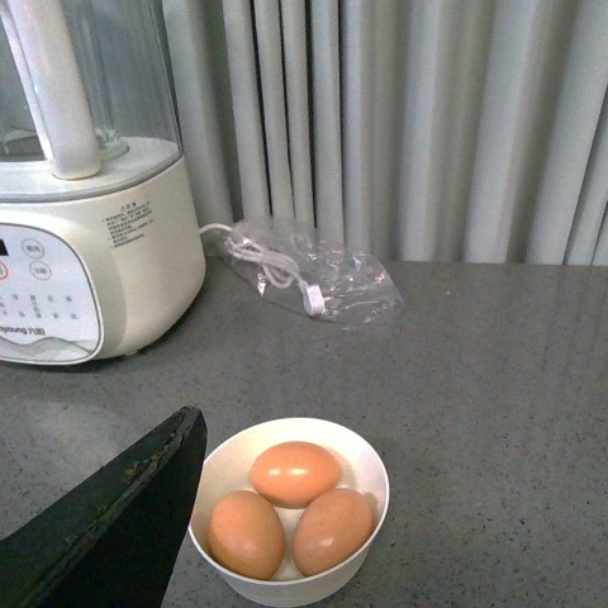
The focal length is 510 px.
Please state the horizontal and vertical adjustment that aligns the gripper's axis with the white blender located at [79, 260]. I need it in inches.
Move 9.0 inches left and 3.6 inches down.

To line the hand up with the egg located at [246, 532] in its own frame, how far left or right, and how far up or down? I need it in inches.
It's 2.8 inches left and 6.9 inches down in the gripper's frame.

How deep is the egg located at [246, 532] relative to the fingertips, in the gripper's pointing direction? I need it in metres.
About 0.102 metres.

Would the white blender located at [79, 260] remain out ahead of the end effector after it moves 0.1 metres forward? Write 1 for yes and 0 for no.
1

